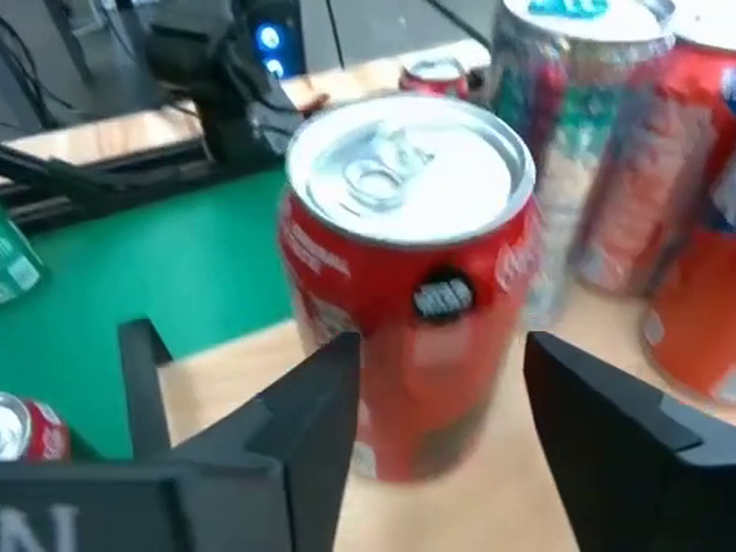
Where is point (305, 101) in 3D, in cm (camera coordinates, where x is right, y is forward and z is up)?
(-7.6, 62.8, 21.8)

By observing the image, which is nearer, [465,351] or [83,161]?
[465,351]

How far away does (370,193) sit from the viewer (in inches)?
4.10

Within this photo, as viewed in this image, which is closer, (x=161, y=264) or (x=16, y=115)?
(x=161, y=264)

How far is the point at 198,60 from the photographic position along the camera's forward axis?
1.436ft

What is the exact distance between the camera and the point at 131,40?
7.608 ft

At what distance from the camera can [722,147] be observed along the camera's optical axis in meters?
0.164

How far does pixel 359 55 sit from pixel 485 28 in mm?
722

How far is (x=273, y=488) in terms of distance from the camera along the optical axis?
56 millimetres

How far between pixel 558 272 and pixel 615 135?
61mm

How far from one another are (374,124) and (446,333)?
0.174 feet

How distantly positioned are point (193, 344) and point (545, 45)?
349mm

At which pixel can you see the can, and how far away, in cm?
(408, 262), 9.7 cm

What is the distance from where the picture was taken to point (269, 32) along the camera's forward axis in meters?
1.807

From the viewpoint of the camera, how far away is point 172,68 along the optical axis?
0.448 m

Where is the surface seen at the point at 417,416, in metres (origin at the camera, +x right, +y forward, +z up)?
(0.014, 0.134, -0.038)

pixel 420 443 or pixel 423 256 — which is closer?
pixel 423 256

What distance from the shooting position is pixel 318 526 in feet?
0.242
